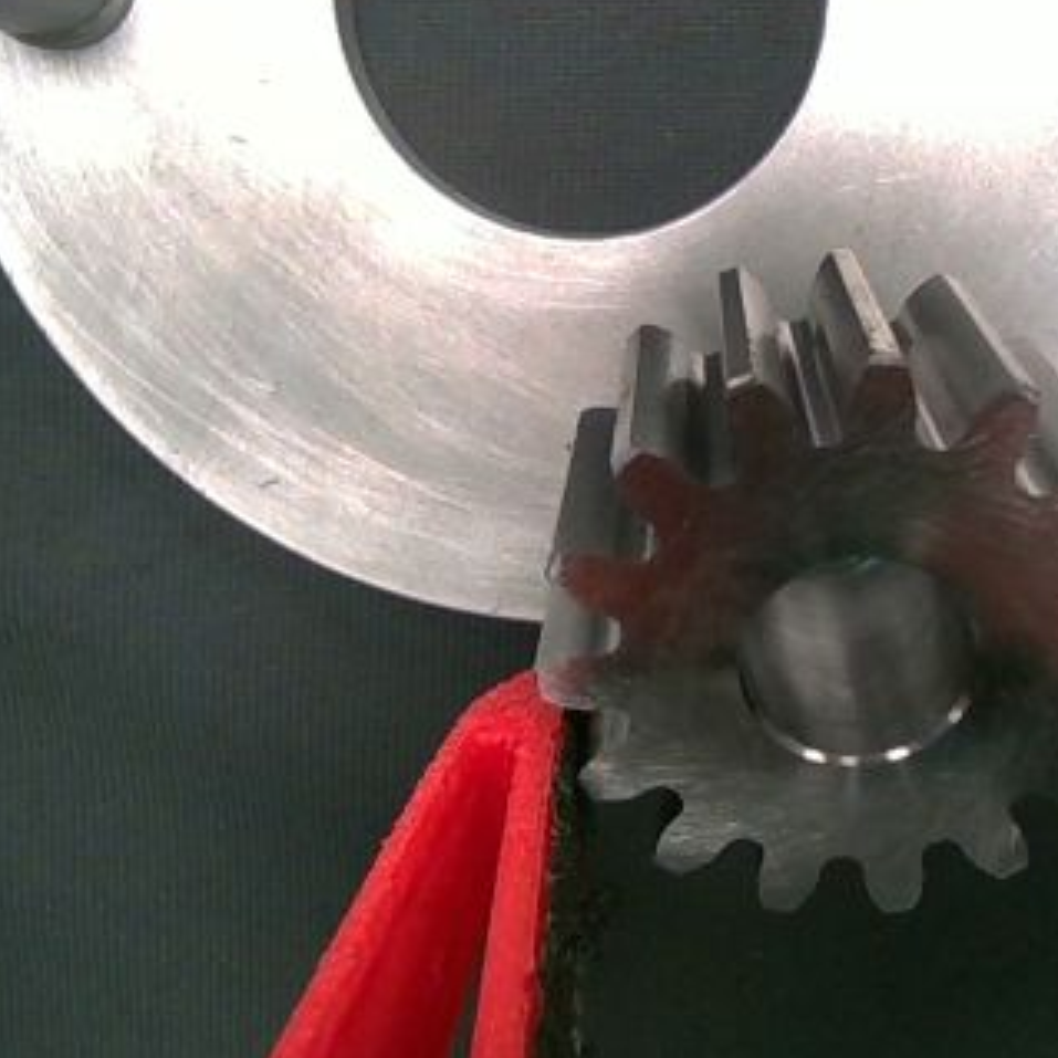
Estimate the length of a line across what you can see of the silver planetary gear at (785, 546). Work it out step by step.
Actual size: about 3.9 cm
Opposite edges: (623, 391), (1045, 794)
Size in pixels = sqrt((1045 - 623)^2 + (794 - 391)^2) = 584 px
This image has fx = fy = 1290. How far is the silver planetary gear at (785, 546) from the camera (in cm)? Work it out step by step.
Depth = focal length * actual size / size in pixels = 1290 * 3.9 / 584 = 8.6 cm
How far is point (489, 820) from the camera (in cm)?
8.3
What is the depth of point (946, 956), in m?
0.16
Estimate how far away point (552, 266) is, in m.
0.14
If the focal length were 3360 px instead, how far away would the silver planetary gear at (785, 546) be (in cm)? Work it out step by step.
Depth = focal length * actual size / size in pixels = 3360 * 3.9 / 584 = 22.4 cm
